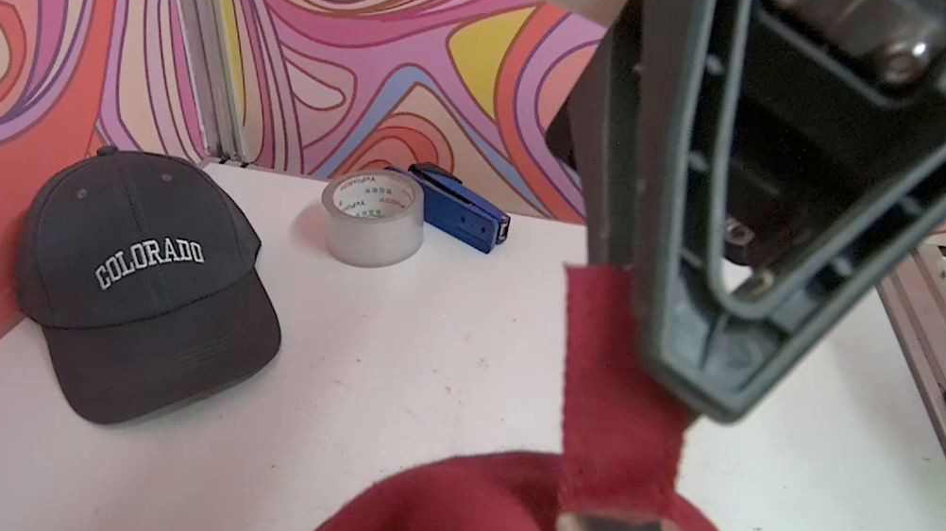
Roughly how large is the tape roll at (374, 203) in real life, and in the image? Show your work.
Actual span ≈ 8.8 cm
Opposite edges: (327, 220), (423, 216)
Apparent span = √((423 - 327)² + (220 - 216)²) = 96 px
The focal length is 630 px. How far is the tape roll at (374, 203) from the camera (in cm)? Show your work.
Depth = focal length · actual span / apparent span = 630 · 8.8 / 96 = 57.8 cm
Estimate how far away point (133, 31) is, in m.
0.662
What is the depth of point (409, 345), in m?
0.512
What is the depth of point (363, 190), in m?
0.632
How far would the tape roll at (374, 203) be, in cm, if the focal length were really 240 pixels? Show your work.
Depth = focal length · actual span / apparent span = 240 · 8.8 / 96 = 22.0 cm
